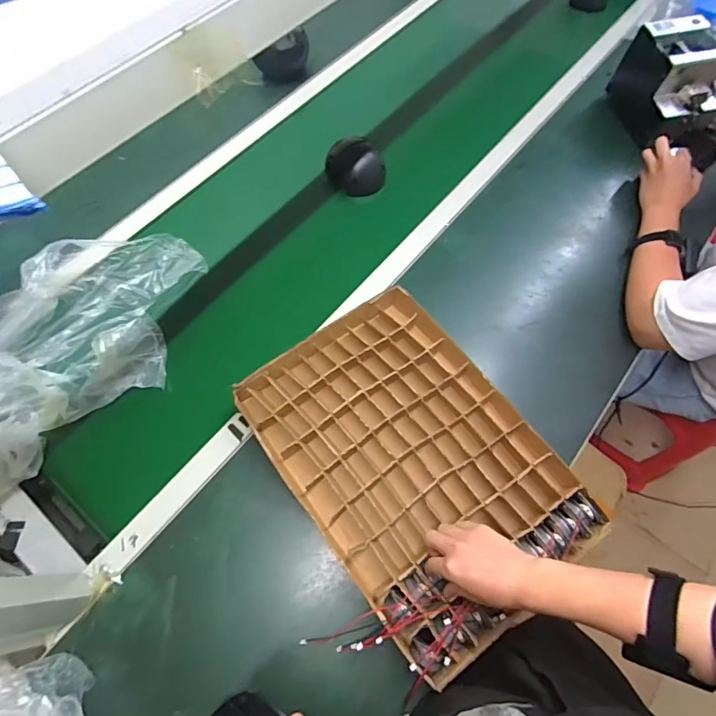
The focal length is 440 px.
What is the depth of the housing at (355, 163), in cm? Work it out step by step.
Opposite edges: (324, 169), (386, 168)
Physical size ≈ 12.1 cm
Size in the image = sqrt((386 - 324)^2 + (169 - 168)^2) = 62 px
Distance from the camera = focal length * physical size / size in the image = 440 * 12.1 / 62 = 85.9 cm
